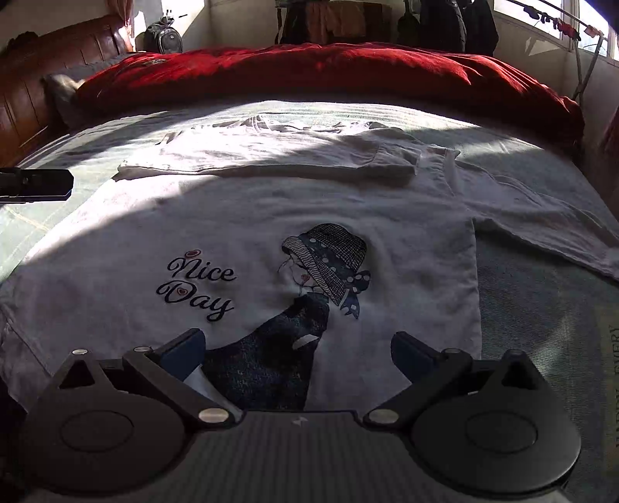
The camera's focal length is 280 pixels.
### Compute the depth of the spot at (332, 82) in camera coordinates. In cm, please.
58.0

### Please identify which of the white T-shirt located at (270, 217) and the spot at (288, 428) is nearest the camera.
spot at (288, 428)

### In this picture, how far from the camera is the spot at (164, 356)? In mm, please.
94

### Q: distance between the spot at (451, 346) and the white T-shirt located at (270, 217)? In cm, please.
17.9

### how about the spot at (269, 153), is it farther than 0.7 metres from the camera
No.

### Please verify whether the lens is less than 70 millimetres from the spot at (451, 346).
No.

